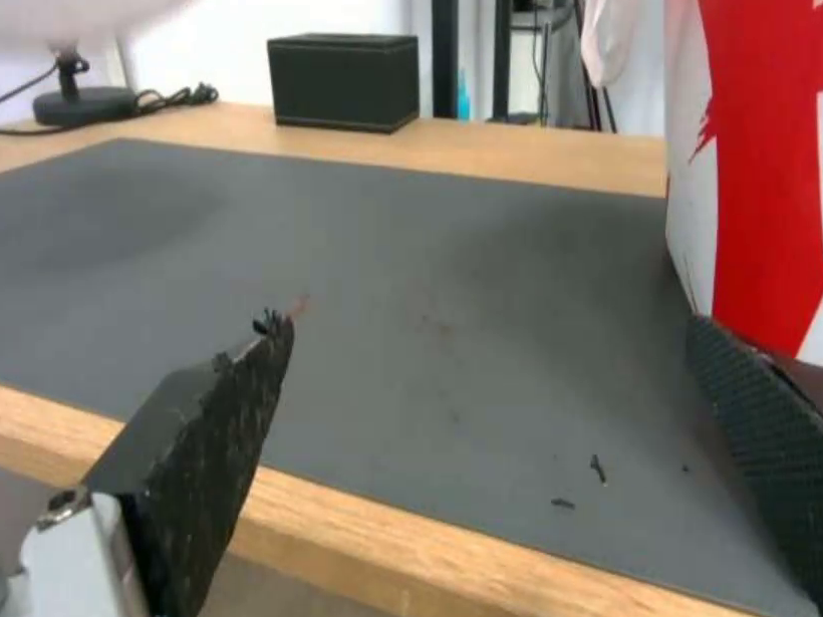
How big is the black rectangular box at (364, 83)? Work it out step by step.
Actual size ≈ 22.4 cm
Endpoints: (272, 83), (418, 83)
Size in the image = 418 - 272 = 146 px
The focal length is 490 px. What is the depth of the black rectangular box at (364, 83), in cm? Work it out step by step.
Distance from the camera = focal length * actual size / size in the image = 490 * 22.4 / 146 = 75.2 cm
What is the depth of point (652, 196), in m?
0.518
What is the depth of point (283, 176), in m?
0.572
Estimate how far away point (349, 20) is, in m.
0.817
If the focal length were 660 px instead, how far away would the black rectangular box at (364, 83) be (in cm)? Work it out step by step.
Distance from the camera = focal length * actual size / size in the image = 660 * 22.4 / 146 = 101.3 cm
